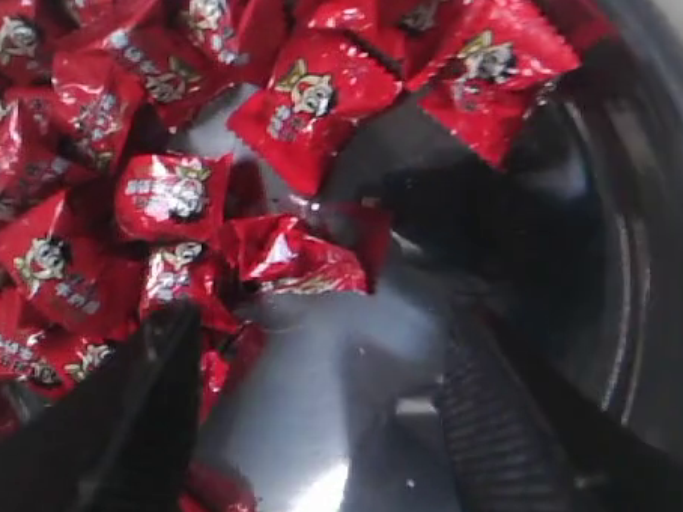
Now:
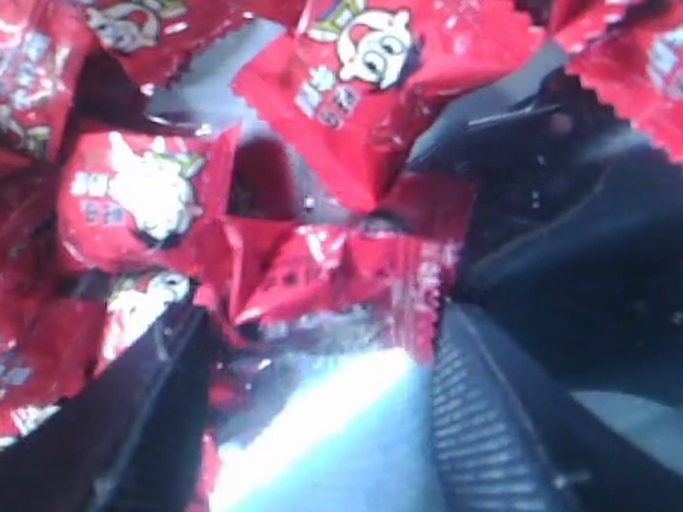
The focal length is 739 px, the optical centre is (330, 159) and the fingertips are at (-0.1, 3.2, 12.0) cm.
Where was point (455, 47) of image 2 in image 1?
[356, 93]
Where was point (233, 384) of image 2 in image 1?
[238, 323]
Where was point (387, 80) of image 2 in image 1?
[319, 112]
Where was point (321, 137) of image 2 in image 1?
[282, 150]
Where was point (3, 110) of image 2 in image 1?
[84, 142]
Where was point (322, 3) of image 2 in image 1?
[282, 71]
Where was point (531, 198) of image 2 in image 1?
[406, 182]
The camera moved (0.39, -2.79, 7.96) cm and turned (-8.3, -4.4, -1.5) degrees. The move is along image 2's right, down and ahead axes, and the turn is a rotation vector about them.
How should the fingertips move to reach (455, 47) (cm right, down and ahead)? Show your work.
Match in image 1: (356, 93)
Lens distortion: small
Without the rotation = (356, 93) rotated by (8.3, 4.4, 1.5) degrees = (418, -16)
Disparity in y = -16 - 47 = -63 px
Pixels from centre = -16 - 159 = -175 px
Depth = (focal length · move down - pixels from centre · move ahead) / disparity = (739 · (-2.79) - (-175) · 7.96) / (-63) = (-2061.81 - (-1393)) / (-63) = -668.81 / (-63) = 10.6 cm
Right of the camera = (x - centre x) · depth / focal length = (455 - 330) · 10.6 / 739 = 1.8 cm
Down from the camera = (y - centre y) · depth / focal length = (47 - 159) · 10.6 / 739 = -1.6 cm
From the fingertips = (right, down, depth) - fingertips = (1.8, -1.6, 10.6) - (-0.1, 3.2, 12.0) = (1.9, -4.8, -1.4) cm
Between the fingers? no
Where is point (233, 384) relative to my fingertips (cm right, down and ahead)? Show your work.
Match in image 1: (238, 323)
Lens distortion: small
Without the rotation = (238, 323) rotated by (8.3, 4.4, 1.5) degrees = (294, 211)
Disparity in y = 211 - 384 = -173 px
Pixels from centre = 211 - 159 = 52 px
Depth = (focal length · move down - pixels from centre · move ahead) / disparity = (739 · (-2.79) - 52 · 7.96) / (-173) = (-2061.81 - 413.92) / (-173) = -2475.73 / (-173) = 14.3 cm
Right of the camera = (x - centre x) · depth / focal length = (233 - 330) · 14.3 / 739 = -1.9 cm
Down from the camera = (y - centre y) · depth / focal length = (384 - 159) · 14.3 / 739 = 4.4 cm
From the fingertips = (right, down, depth) - fingertips = (-1.9, 4.4, 14.3) - (-0.1, 3.2, 12.0) = (-1.8, 1.2, 2.3) cm
Between the fingers? no
